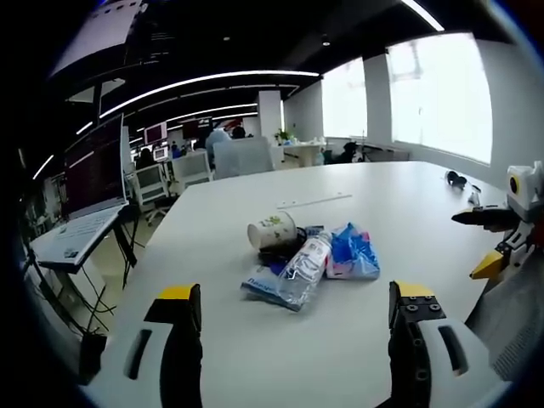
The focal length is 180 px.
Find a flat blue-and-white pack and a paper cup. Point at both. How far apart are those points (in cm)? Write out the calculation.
Flat blue-and-white pack: at (257, 280), depth ≈ 28.6 cm
Paper cup: at (272, 229), depth ≈ 33.8 cm
Offset across the image ≈ 8.6 cm
Depth offset = 33.8 - 28.6 = 5.2 cm
Total distance = √(offset across the image² + depth offset²) = √(8.6² + 5.2²) = 10.0 cm
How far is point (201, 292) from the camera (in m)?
0.273
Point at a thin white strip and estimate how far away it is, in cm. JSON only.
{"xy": [312, 201], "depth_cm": 63.8}
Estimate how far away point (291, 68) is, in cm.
350.1
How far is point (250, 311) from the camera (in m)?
0.243
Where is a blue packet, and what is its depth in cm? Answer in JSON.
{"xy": [350, 253], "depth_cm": 30.0}
